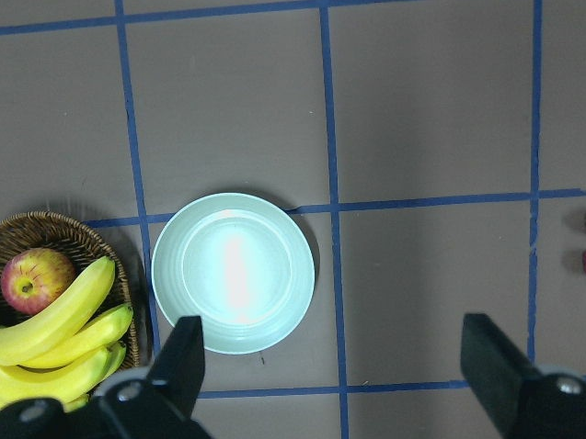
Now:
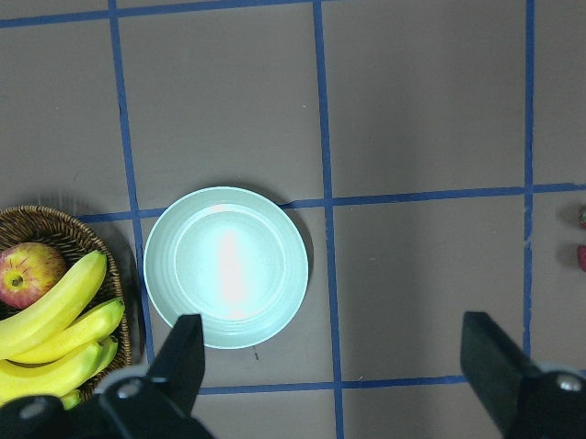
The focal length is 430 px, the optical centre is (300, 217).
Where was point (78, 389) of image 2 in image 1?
[87, 394]
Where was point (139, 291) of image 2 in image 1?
[147, 296]
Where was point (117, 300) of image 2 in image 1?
[125, 306]
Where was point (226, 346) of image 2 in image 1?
[233, 351]
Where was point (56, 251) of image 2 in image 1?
[65, 256]
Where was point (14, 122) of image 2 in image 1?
[22, 128]
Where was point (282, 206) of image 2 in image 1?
[289, 211]
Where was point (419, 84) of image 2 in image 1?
[426, 90]
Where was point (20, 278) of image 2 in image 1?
[30, 285]
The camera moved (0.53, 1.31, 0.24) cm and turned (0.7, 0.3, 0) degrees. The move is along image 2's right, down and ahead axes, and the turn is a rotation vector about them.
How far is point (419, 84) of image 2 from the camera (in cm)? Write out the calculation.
In image 1: (426, 90)
Lens distortion: small
With the camera's turn undone = (426, 90) rotated by (-0.7, -0.3, 0) degrees = (423, 96)
Shift in y = 96 − 84 = 12 px
Pixels from centre = 96 − 217 = -121 px
Depth = (focal length × move down − pixels from centre × move ahead) / shift = (430 × 1.31 − (-121) × 0.24) / 12 = (563.3 − (-29.04)) / 12 = 592.34 / 12 = 49.4 cm
